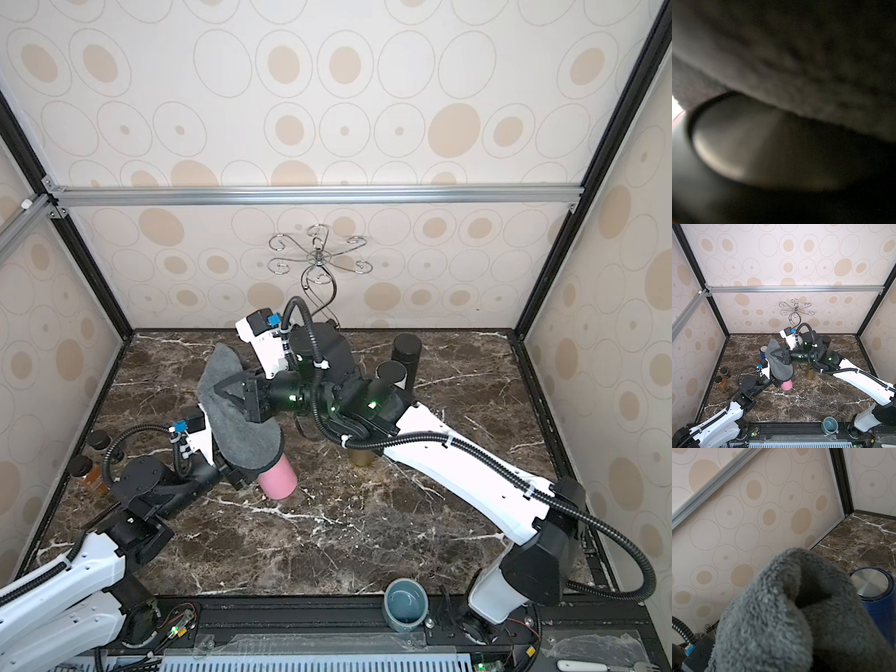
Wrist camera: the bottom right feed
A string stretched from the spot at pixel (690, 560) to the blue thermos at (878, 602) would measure 53 cm.
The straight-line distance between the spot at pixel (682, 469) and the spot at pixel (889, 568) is 65 cm.
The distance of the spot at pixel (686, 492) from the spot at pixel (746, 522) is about 21 cm.
